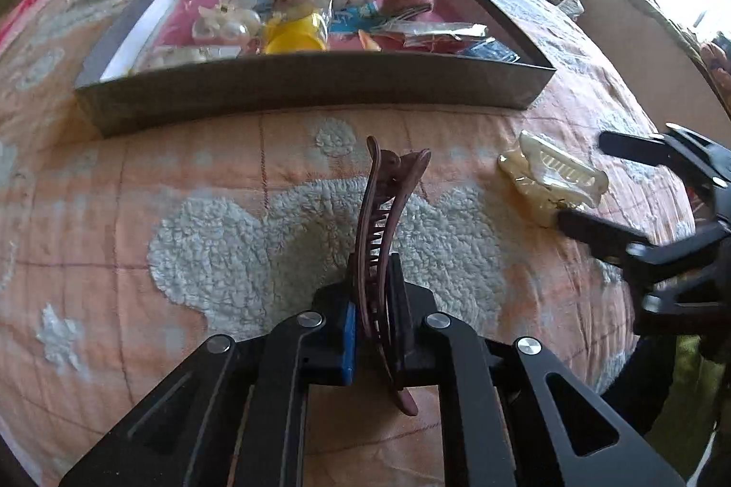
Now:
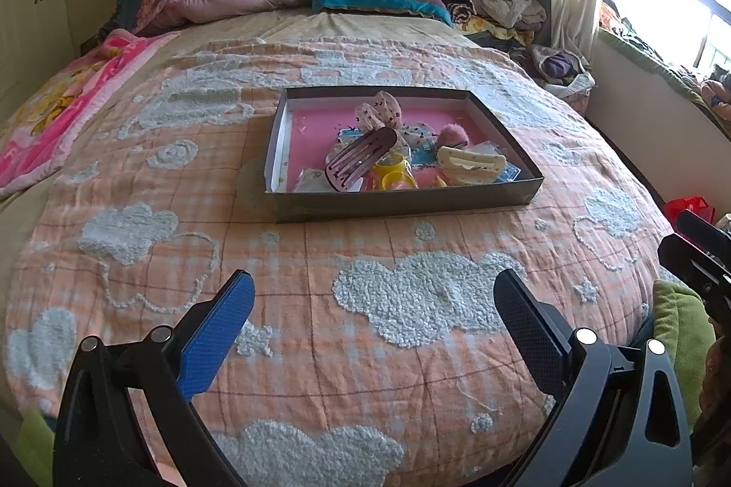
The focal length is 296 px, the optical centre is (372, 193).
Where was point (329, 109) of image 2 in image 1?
out of view
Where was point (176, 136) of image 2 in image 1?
[50, 47]
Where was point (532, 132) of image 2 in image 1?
[523, 24]
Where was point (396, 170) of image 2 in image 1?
[298, 30]
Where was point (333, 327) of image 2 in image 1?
[148, 331]
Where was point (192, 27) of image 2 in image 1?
out of view
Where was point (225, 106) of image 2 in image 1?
[114, 0]
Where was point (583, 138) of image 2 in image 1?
[586, 48]
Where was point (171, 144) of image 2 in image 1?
[42, 57]
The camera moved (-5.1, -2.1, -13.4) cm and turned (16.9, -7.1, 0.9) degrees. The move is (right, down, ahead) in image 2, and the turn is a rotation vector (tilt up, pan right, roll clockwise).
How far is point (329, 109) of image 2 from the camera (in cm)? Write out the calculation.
Same point in image 1: out of view, so can't triangulate
Depth ≈ 43.1 cm
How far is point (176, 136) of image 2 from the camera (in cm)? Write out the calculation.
Same point in image 1: (50, 47)
Lens distortion: too large to triangulate
Depth ≈ 35.8 cm
